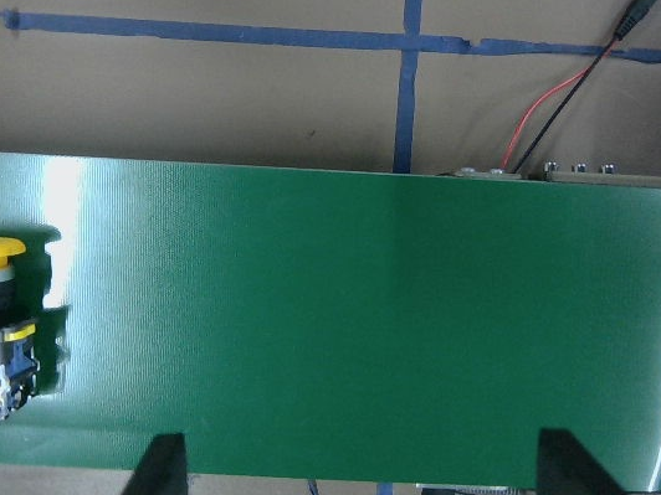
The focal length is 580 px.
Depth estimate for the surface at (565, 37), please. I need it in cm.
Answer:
34.5 cm
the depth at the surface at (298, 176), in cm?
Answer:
27.4 cm
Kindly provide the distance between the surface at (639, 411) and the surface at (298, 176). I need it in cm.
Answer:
20.3 cm
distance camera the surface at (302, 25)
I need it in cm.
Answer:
33.9 cm
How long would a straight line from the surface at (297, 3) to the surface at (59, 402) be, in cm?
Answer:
25.3 cm
